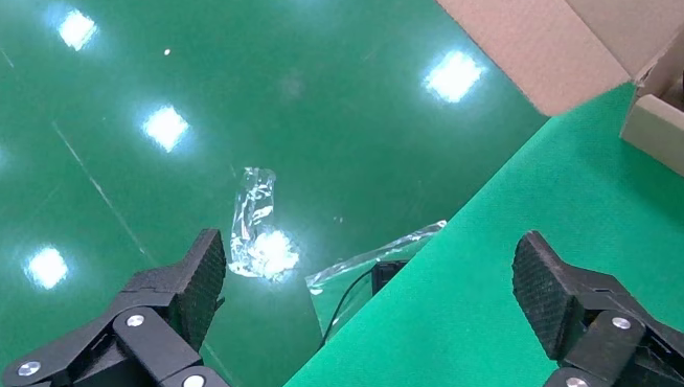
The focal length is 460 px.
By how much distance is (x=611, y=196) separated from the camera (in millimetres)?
249

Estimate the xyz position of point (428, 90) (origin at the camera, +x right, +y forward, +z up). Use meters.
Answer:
(0.063, 0.339, 0.075)

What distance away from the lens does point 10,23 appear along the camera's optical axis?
1.977ft

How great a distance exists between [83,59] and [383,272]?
0.434 meters

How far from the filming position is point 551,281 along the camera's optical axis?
127 millimetres

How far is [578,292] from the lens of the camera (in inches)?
4.62

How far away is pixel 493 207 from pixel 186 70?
1.068 feet

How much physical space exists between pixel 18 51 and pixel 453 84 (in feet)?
1.813

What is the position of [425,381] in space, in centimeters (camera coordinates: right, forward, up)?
(4.9, 26.4, -11.2)

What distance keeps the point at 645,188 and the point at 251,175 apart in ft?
0.912

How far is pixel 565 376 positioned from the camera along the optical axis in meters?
0.082

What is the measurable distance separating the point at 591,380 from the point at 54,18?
0.672 m

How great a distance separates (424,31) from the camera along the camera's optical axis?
35.4cm

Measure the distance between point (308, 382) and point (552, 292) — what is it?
207mm

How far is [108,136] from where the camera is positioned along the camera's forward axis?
470 millimetres

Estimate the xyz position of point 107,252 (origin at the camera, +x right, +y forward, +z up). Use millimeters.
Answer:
(-224, 428, -57)

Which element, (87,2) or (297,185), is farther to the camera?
(87,2)

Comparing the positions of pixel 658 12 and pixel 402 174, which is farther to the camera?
pixel 402 174

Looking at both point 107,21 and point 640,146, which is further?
point 107,21

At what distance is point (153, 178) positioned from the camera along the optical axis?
1.410 ft

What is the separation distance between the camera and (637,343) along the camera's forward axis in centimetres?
9.3

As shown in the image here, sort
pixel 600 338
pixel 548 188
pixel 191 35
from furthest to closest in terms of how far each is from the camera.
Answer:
pixel 191 35
pixel 548 188
pixel 600 338

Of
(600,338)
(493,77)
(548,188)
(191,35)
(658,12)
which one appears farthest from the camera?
(191,35)
